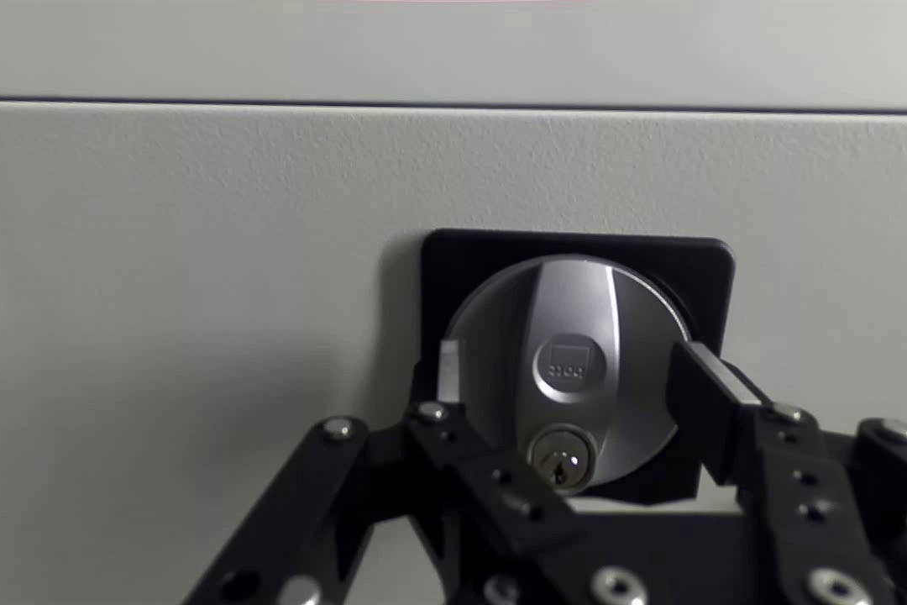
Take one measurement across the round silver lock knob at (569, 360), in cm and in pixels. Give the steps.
True span ≈ 7.7 cm
Edge pixels: (474, 291), (673, 436)
Apparent span = √((673 - 474)² + (436 - 291)²) = 246 px
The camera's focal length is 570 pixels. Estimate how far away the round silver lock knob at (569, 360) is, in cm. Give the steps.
Distance = focal length × true span / apparent span = 570 × 7.7 / 246 = 17.8 cm
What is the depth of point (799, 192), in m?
0.174
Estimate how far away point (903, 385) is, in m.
0.179
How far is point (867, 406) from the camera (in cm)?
18.1
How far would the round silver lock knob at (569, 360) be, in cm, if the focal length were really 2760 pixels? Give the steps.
Distance = focal length × true span / apparent span = 2760 × 7.7 / 246 = 86.4 cm
